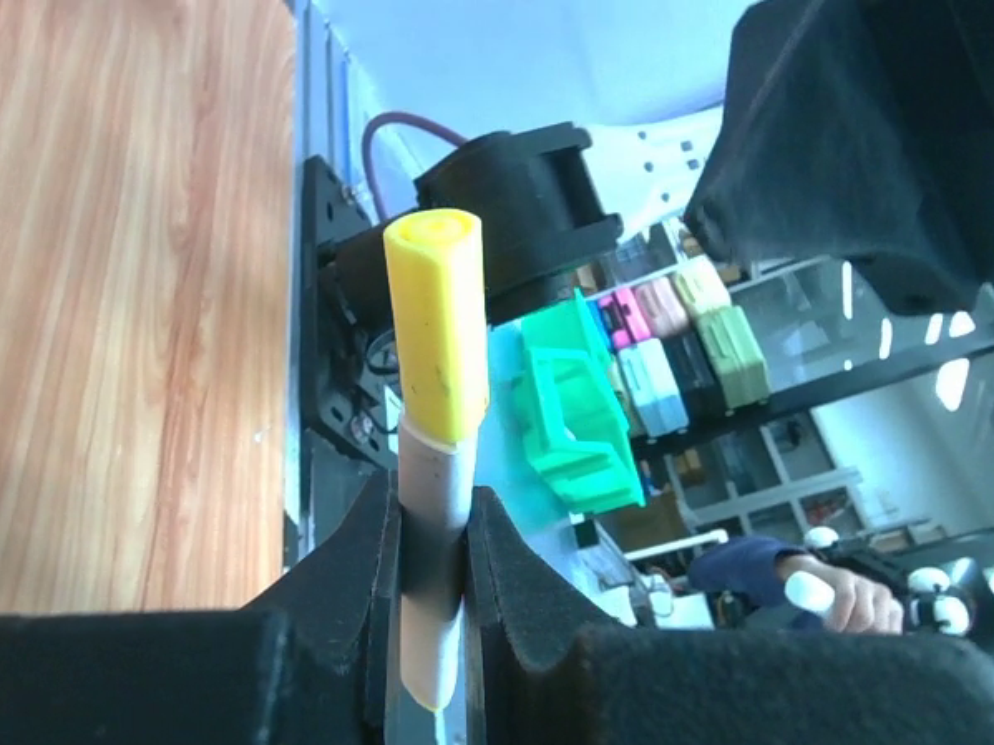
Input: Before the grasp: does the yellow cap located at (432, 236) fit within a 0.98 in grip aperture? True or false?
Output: True
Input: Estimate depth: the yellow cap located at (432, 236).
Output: Estimated at 3.4 in.
